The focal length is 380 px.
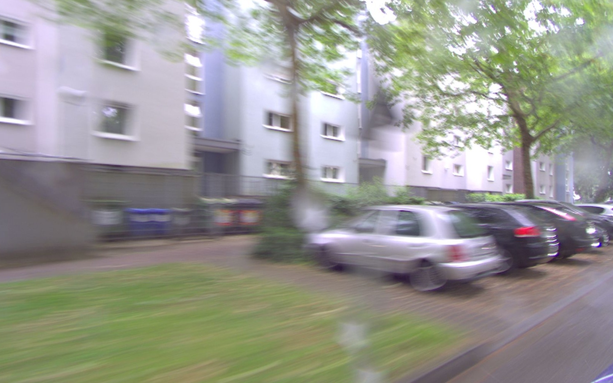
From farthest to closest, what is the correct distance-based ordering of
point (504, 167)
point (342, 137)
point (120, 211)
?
point (504, 167)
point (342, 137)
point (120, 211)

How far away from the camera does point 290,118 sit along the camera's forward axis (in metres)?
10.1

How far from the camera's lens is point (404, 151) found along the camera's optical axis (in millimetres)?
28280

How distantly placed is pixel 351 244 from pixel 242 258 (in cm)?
271

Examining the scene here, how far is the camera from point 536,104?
18.7 metres

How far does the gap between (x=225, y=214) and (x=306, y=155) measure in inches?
243

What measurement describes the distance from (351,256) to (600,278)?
16.1 feet

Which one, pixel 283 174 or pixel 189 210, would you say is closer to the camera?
pixel 283 174

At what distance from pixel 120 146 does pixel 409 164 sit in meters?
20.2

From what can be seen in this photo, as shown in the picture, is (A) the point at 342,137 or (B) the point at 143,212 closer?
(B) the point at 143,212

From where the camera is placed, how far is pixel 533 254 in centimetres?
744

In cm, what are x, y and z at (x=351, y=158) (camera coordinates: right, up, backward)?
(307, 220, -2615)

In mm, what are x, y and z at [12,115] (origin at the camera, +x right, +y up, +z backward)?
(-12811, 3188, -16162)

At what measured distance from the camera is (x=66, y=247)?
28.7 feet

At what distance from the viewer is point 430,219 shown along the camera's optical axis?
252 inches

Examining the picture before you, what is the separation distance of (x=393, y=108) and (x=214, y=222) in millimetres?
10386

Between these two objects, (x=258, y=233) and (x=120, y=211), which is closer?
(x=258, y=233)

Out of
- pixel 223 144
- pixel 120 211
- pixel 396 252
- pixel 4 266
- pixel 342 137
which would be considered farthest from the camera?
pixel 342 137

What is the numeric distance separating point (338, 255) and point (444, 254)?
7.33 feet

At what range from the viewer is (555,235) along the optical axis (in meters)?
7.97

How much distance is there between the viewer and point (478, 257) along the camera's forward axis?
20.0 feet

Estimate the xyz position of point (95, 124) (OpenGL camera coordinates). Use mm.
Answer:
(-7945, 2435, -14063)

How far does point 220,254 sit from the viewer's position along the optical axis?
30.4ft
